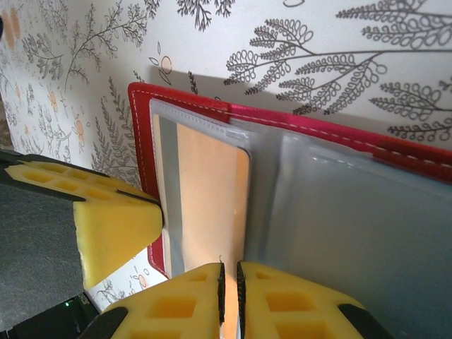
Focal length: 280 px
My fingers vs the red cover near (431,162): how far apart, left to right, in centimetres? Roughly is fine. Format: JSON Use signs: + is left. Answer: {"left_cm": -4}
